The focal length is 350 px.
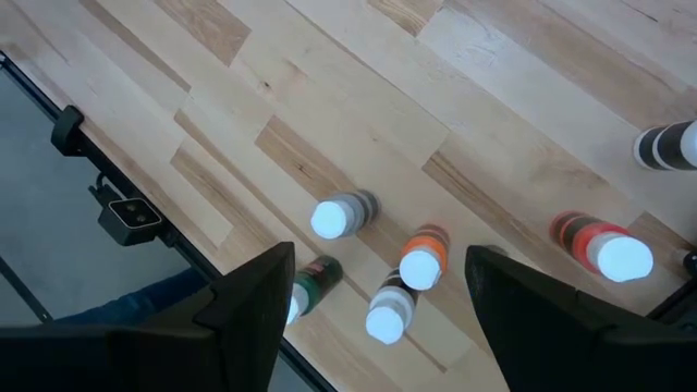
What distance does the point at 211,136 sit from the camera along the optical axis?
0.389 meters

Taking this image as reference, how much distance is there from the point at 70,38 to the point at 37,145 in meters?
1.619

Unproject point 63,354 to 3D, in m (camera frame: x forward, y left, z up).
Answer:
(0.035, 0.029, -0.016)

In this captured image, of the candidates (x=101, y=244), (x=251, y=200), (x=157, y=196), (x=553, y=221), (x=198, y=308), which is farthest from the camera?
(x=101, y=244)

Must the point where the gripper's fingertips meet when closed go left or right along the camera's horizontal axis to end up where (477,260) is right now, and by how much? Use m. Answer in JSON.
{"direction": "right", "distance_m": 0.025}

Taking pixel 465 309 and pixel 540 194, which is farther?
pixel 465 309

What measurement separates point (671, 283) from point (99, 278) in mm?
1925

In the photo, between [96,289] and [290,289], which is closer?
[290,289]

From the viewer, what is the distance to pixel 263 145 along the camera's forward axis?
37.1 cm

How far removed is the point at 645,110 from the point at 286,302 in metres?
0.318

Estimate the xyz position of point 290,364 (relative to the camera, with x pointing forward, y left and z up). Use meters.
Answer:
(0.381, 0.064, -0.180)

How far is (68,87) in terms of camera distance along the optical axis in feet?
1.459

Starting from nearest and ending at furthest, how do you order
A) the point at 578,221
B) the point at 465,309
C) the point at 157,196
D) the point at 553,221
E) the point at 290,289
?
the point at 290,289
the point at 578,221
the point at 553,221
the point at 465,309
the point at 157,196

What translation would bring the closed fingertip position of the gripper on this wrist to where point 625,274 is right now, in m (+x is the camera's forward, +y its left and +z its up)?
(0.090, -0.147, -0.025)

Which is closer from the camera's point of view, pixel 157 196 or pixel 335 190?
pixel 335 190

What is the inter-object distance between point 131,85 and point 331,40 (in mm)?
253

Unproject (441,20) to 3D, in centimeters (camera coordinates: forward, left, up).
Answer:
(31.0, -8.2, 15.7)

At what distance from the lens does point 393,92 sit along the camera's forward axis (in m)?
0.328

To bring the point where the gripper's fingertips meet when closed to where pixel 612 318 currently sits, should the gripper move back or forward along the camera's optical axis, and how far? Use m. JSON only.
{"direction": "back", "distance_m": 0.047}

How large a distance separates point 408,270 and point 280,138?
20.2cm

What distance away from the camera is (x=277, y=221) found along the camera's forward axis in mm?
373

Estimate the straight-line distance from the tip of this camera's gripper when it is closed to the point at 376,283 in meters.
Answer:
0.247

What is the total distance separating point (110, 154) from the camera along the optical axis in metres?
0.433

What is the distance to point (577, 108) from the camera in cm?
28.5

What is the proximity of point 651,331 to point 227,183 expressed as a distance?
0.379 metres

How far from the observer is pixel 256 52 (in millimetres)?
365

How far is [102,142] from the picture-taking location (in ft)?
1.429
